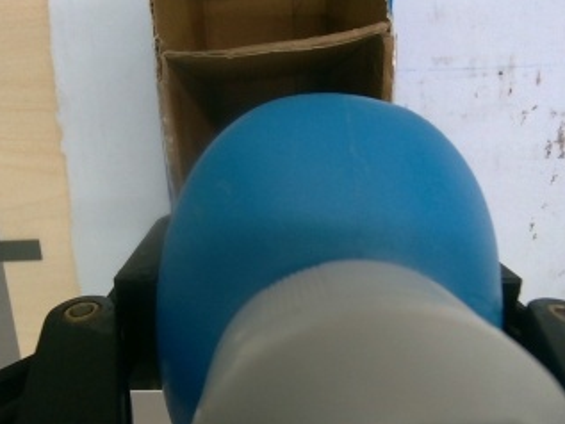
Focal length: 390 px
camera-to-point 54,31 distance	31.4 centimetres.
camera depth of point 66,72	31.9 centimetres.
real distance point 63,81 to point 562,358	37.3 centimetres.
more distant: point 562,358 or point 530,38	Point 530,38.
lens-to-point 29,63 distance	32.3 centimetres.
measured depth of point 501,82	33.1 centimetres.
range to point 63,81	32.1 centimetres.
